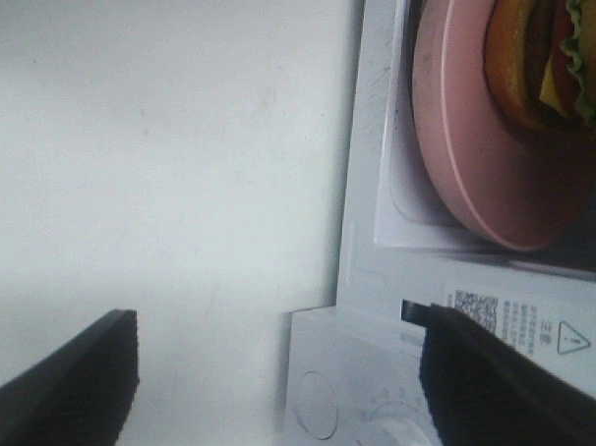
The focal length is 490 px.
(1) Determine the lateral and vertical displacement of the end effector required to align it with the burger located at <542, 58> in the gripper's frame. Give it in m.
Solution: Move 0.168 m right and 0.054 m up to align with the burger located at <542, 58>.
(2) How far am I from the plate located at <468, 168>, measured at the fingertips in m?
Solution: It's 0.237 m.
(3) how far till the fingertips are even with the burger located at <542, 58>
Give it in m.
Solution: 0.220 m in the pointing direction.
